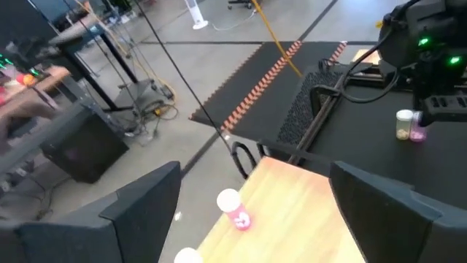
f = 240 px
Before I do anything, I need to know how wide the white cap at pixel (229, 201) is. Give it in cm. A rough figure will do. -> Somewhere near 3 centimetres.
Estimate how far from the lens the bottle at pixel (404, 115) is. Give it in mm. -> Roughly 449 millimetres from the viewpoint.
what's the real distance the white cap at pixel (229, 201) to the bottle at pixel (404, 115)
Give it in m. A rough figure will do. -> It comes to 0.39 metres.
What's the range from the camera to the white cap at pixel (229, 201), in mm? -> 272 millimetres or so.
